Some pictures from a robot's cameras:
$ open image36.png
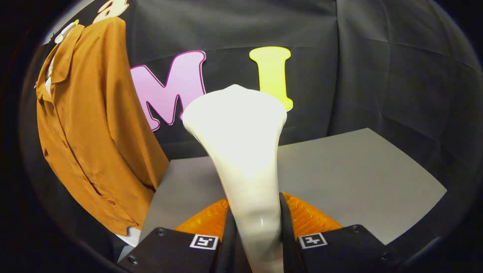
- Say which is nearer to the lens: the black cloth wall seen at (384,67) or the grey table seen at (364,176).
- The grey table.
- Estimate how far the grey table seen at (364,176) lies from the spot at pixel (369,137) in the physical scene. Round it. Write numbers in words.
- Fourteen centimetres.
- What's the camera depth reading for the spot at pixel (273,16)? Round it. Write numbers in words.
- Forty-nine centimetres.
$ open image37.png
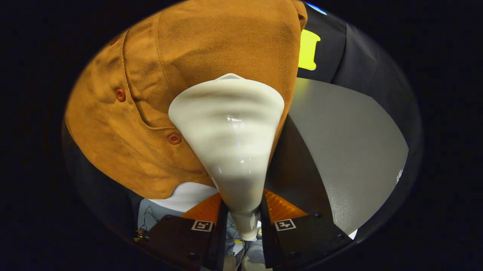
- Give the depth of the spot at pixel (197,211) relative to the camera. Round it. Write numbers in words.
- Nine centimetres.
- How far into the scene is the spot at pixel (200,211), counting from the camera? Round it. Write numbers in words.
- Nine centimetres.
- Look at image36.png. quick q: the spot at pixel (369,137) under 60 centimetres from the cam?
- Yes.
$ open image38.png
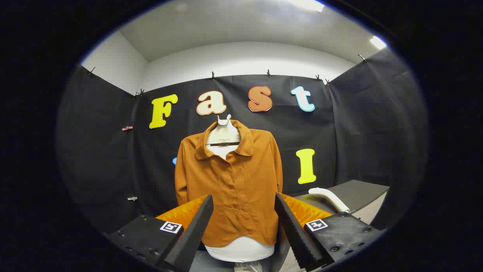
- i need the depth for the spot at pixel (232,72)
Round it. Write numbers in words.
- One hundred twelve centimetres.
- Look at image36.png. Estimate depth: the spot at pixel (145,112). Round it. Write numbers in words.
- Fifty-seven centimetres.
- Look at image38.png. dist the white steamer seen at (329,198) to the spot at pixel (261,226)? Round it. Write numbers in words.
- Thirty-one centimetres.
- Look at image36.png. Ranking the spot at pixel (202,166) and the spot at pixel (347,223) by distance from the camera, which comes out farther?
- The spot at pixel (202,166).
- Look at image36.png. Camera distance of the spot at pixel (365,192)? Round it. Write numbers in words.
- Eighteen centimetres.
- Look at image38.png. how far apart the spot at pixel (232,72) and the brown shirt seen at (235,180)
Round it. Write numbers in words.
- One hundred fourteen centimetres.
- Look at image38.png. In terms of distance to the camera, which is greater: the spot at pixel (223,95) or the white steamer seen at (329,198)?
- The spot at pixel (223,95).
